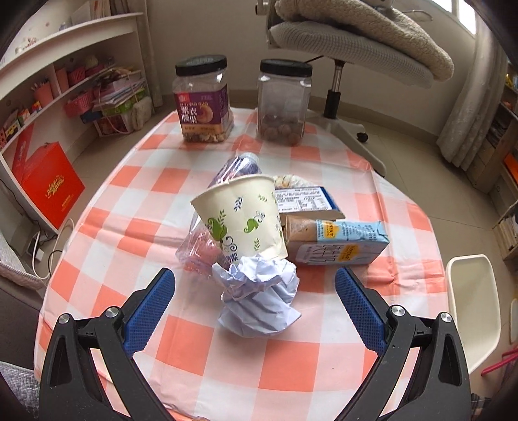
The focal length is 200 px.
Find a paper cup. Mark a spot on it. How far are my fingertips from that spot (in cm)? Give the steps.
Where the fingertips would meet: pixel (254, 266), depth: about 13.1 cm
Paper cup: pixel (238, 209), depth: about 16.8 cm
Ahead = object depth - fingertip depth = 16.8 - 13.1 = 3.7 cm
Right of the fingertips: about -1.4 cm
Down from the fingertips: about -3.9 cm
Total distance = sqrt(ahead^2 + right^2 + down^2) = sqrt(3.7^2 + (-1.4)^2 + (-3.9)^2) = 5.6 cm
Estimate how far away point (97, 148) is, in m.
0.903
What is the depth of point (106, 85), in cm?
68.2
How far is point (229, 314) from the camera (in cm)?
16.1
